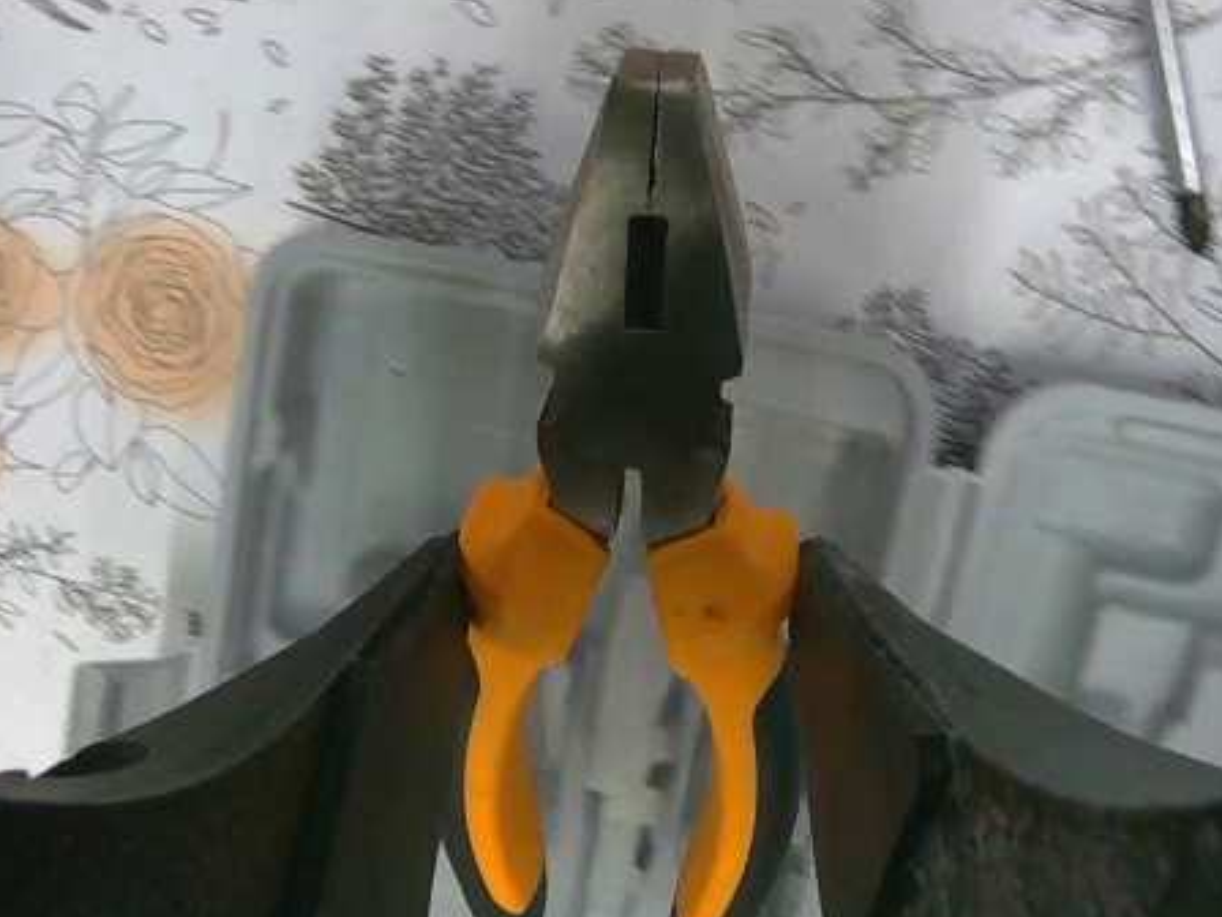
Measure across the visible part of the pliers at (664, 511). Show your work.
Actual size ≈ 4.2 cm
Opposite edges: (474, 504), (790, 516)
Size in pixels = √((790 - 474)² + (516 - 504)²) = 316 px
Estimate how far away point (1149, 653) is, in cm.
20.1
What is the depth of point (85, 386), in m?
0.22
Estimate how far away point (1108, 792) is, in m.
0.06
